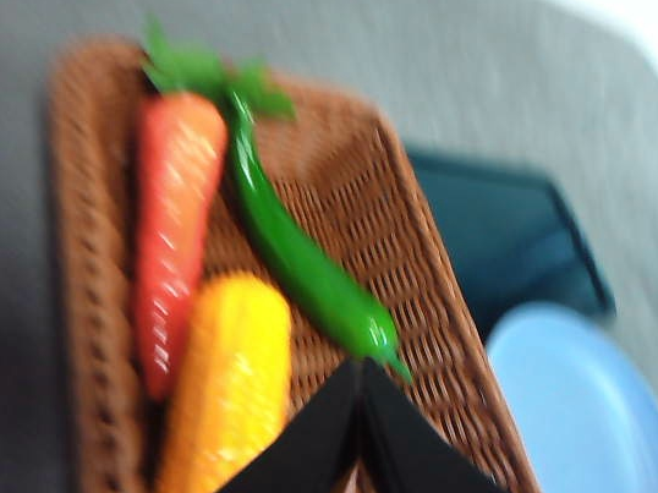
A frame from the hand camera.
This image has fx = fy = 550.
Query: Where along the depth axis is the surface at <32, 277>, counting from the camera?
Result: 26.3 centimeters
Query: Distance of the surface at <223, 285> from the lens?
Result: 24.9 centimeters
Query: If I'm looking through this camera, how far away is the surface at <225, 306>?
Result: 24.2 centimeters
